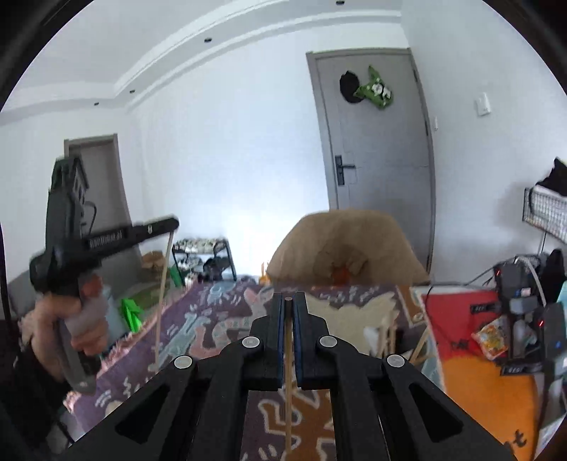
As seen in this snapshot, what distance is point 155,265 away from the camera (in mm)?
2372

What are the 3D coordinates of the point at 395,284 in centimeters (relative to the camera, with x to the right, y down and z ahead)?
(32.0, 11.9, 58.0)

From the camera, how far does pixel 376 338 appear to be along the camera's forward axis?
0.377 m

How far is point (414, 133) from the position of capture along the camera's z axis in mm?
1284

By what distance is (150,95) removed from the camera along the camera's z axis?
5.785ft

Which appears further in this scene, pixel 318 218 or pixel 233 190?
pixel 233 190

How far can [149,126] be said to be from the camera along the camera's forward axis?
75.25 inches

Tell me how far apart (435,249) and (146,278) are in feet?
10.693

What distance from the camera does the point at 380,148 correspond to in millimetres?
1416

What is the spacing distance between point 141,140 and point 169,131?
0.532 metres

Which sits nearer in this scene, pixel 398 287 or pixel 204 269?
pixel 398 287

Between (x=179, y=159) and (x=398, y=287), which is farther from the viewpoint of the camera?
(x=179, y=159)

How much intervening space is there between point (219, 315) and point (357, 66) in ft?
6.017

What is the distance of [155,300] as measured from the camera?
6.634 ft

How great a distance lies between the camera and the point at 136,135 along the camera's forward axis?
78.58 inches

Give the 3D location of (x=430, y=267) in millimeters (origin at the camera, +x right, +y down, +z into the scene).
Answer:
(1240, 202, 1594)

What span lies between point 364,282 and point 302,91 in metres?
1.534

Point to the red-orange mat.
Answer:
[470, 382]
